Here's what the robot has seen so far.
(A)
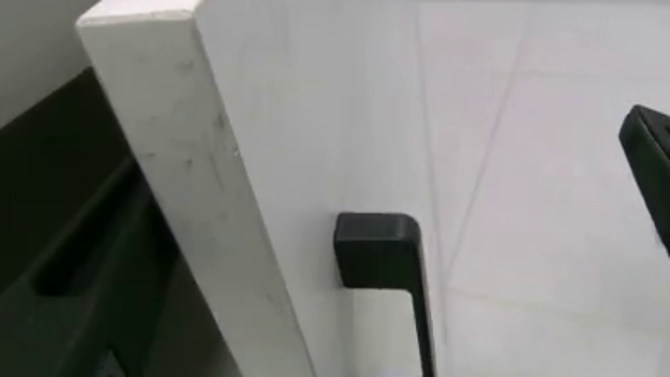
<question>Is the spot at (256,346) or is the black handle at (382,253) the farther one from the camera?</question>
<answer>the black handle at (382,253)</answer>
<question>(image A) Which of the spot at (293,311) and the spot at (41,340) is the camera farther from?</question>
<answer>the spot at (293,311)</answer>
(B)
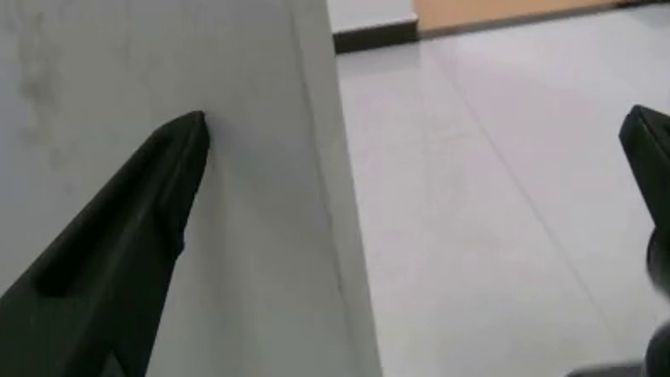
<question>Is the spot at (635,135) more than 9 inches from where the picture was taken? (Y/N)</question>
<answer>N</answer>
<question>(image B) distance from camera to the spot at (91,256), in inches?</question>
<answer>about 3.6 inches</answer>
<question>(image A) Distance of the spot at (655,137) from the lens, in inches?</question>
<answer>about 4.4 inches</answer>
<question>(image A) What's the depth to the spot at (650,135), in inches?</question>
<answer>about 4.5 inches</answer>
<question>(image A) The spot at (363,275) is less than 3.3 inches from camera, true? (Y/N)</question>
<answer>N</answer>
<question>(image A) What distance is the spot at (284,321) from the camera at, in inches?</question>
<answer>about 4.1 inches</answer>
